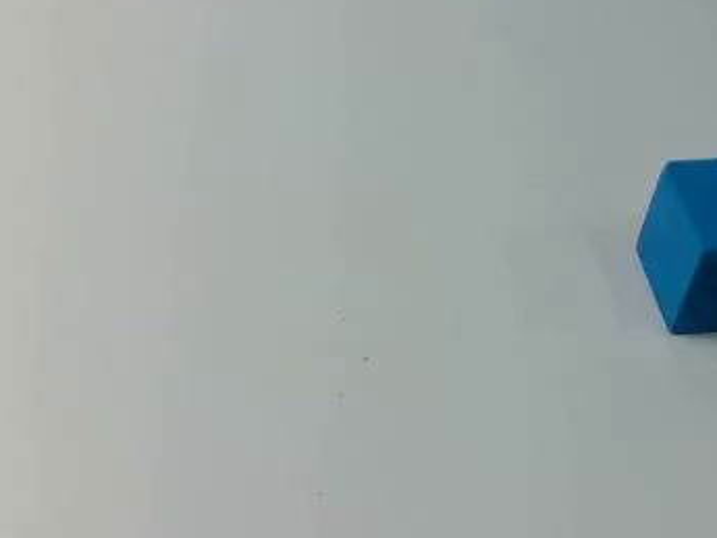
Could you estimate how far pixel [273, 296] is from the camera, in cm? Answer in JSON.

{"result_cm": 53.4}

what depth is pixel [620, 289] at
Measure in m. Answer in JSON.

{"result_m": 0.545}

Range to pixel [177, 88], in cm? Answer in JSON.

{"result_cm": 62.8}

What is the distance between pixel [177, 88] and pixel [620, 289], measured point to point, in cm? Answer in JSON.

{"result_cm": 23.7}

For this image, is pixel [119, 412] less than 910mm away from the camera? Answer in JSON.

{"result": true}

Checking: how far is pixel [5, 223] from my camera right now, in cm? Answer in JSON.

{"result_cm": 55.8}

